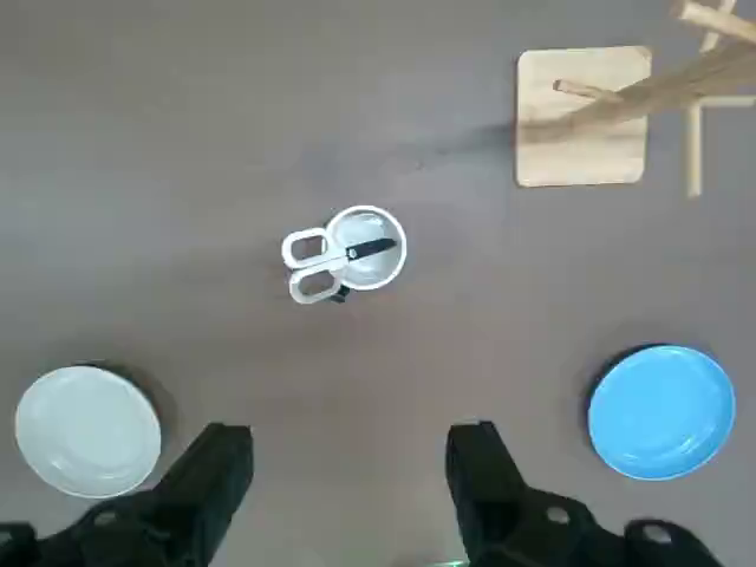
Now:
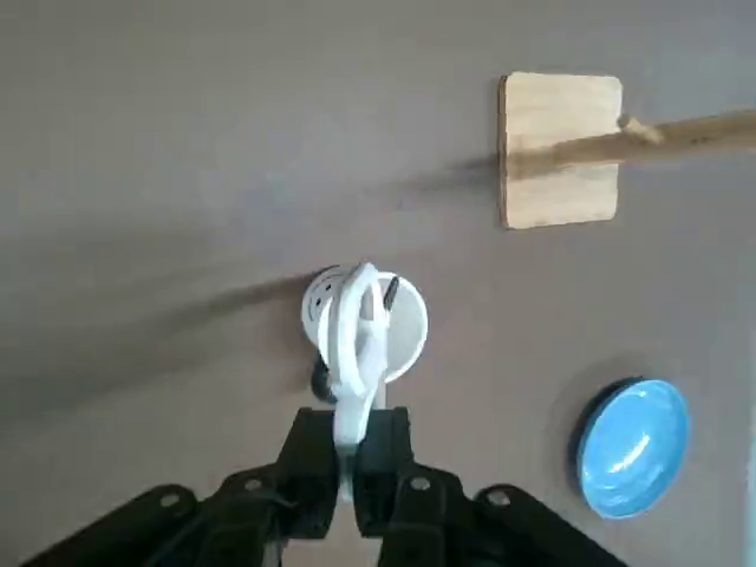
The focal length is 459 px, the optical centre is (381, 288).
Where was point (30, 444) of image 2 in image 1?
[176, 300]
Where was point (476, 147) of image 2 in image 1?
[493, 116]
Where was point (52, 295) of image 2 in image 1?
[192, 211]
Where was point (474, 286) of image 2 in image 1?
[487, 233]
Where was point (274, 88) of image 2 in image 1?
[329, 77]
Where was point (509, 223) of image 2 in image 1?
[520, 182]
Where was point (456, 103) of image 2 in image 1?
[475, 80]
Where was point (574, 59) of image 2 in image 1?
[600, 33]
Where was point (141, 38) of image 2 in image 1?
[248, 51]
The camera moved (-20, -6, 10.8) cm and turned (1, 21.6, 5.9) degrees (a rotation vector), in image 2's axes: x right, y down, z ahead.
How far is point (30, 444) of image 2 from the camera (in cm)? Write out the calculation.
In image 1: (176, 300)
Lens distortion: small
Without the rotation = (176, 300) rotated by (-1, -21.6, -5.9) degrees = (-85, 351)
Shift in x = -85 - 30 = -115 px
Pixels from centre = -85 - 381 = -466 px
Depth = (focal length * move right - pixels from centre * move ahead) / shift = (459 * (-20) - (-466) * 10.8) / (-115) = (-9180 - (-5032.8)) / (-115) = -4147.2 / (-115) = 36.1 cm
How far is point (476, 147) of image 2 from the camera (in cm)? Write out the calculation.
In image 1: (493, 116)
Lens distortion: small
Without the rotation = (493, 116) rotated by (-1, -21.6, -5.9) degrees = (300, 126)
Shift in x = 300 - 476 = -176 px
Pixels from centre = 300 - 381 = -81 px
Depth = (focal length * move right - pixels from centre * move ahead) / shift = (459 * (-20) - (-81) * 10.8) / (-176) = (-9180 - (-874.8)) / (-176) = -8305.2 / (-176) = 47.2 cm
